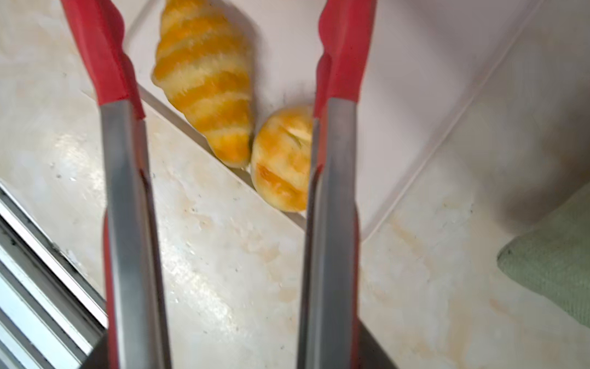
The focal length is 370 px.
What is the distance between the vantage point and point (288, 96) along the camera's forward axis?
322 millimetres

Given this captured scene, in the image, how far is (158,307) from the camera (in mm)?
71

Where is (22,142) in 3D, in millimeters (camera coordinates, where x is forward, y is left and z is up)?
(298, 250, 34)

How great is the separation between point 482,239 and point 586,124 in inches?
5.00

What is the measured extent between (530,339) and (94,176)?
0.405 m

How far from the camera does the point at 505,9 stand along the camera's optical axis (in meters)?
0.336

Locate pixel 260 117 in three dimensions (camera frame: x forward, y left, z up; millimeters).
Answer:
(321, 32, 56)

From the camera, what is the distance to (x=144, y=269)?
0.227 ft

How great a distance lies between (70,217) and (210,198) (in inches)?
5.13

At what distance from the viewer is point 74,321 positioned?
332 mm

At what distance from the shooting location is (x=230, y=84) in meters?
0.276

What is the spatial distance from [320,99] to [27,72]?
13.17 inches

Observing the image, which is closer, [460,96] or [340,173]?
[340,173]

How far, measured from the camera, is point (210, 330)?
347 mm

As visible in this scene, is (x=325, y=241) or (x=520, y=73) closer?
(x=325, y=241)

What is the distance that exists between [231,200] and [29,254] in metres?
0.196

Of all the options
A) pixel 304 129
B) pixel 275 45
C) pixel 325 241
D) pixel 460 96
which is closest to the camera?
pixel 325 241

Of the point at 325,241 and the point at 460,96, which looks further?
the point at 460,96

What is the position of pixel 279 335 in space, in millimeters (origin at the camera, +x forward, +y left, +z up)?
(356, 18, -123)

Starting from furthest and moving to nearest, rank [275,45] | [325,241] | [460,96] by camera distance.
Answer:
[460,96]
[275,45]
[325,241]

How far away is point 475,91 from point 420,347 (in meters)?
0.213

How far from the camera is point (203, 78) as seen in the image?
0.266 m

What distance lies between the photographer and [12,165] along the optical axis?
11.83 inches
